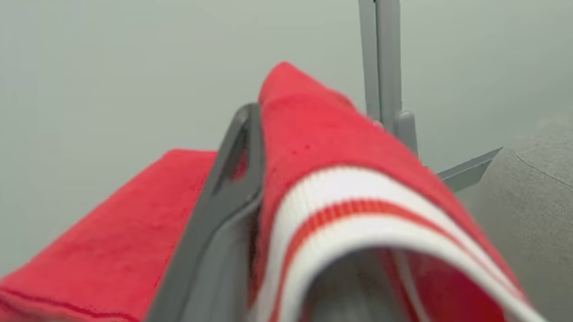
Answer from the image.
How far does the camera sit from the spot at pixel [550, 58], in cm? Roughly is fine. 102 cm.
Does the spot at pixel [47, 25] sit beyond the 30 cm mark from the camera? Yes.
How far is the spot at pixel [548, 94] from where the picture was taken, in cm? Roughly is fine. 106 cm.
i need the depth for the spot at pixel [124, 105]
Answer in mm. 652 mm.
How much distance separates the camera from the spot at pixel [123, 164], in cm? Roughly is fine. 68 cm.
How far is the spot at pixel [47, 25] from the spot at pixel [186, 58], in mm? 180 mm.
